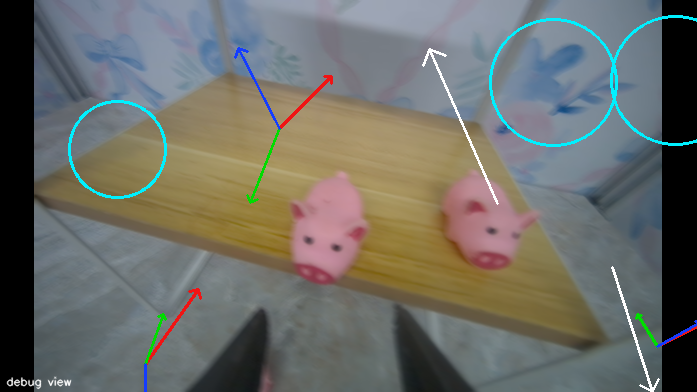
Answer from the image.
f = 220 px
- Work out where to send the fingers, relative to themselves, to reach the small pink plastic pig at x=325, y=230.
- Left: 0.1 centimeters, then up: 3.7 centimeters, then forward: 1.0 centimeters.
